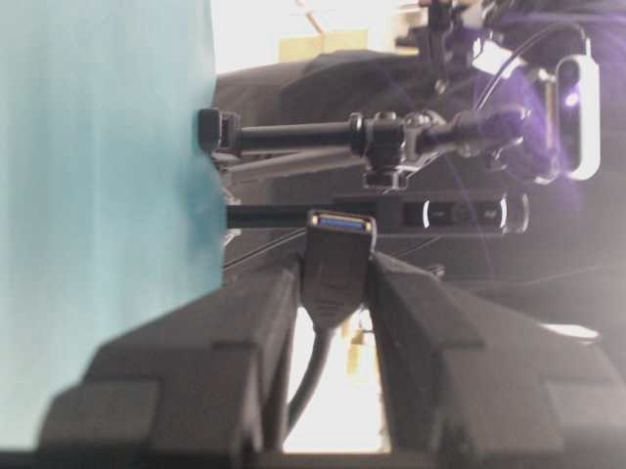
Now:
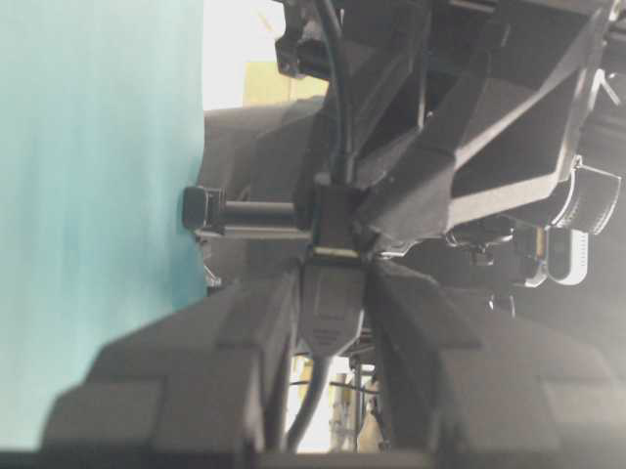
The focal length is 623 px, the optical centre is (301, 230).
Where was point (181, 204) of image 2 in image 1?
[196, 125]
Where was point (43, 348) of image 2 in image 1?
[65, 246]
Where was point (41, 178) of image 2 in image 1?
[54, 81]
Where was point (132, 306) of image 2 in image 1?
[152, 221]
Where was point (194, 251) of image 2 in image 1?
[212, 177]
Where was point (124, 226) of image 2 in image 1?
[140, 141]
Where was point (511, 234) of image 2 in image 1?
[521, 135]
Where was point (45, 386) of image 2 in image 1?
[69, 283]
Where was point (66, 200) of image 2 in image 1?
[80, 107]
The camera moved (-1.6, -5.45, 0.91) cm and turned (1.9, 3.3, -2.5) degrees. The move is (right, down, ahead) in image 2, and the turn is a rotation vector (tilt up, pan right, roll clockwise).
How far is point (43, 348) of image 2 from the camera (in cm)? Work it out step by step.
Same point in image 1: (65, 246)
Lens distortion: small
Without the rotation = (65, 246) rotated by (-1.9, -3.3, 2.5) degrees = (22, 256)
Shift in y = 256 - 348 = -92 px
Pixels from centre = 256 - 230 = 26 px
Depth = (focal length * move down - pixels from centre * move ahead) / shift = (623 * (-5.45) - 26 * 0.91) / (-92) = (-3395.35 - 23.66) / (-92) = -3419.01 / (-92) = 37.2 cm
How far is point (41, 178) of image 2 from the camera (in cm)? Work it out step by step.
Same point in image 1: (54, 81)
Lens distortion: small
Without the rotation = (54, 81) rotated by (-1.9, -3.3, 2.5) degrees = (20, 88)
Shift in y = 88 - 178 = -90 px
Pixels from centre = 88 - 230 = -142 px
Depth = (focal length * move down - pixels from centre * move ahead) / shift = (623 * (-5.45) - (-142) * 0.91) / (-90) = (-3395.35 - (-129.22)) / (-90) = -3266.13 / (-90) = 36.3 cm
